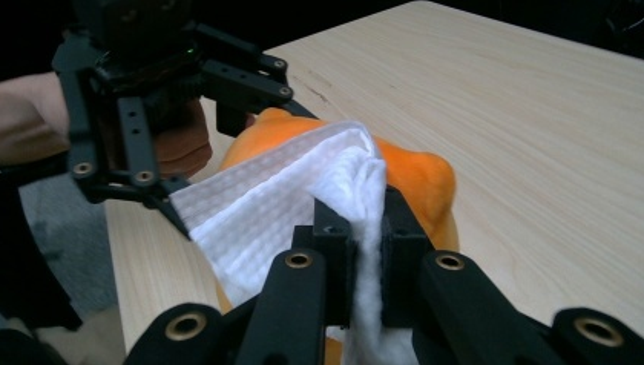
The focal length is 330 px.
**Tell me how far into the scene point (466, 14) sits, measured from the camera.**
Looking through the camera, point (466, 14) is about 54.7 centimeters away.

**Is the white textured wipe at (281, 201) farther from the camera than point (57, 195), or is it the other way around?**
Looking at the white textured wipe at (281, 201) and point (57, 195), the one further back is point (57, 195).

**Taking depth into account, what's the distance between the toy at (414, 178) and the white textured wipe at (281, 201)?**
The vector from the toy at (414, 178) to the white textured wipe at (281, 201) has a length of 5.0 centimeters.

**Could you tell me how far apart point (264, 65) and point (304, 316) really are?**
The 3D distance between point (264, 65) and point (304, 316) comes to 16.2 centimeters.

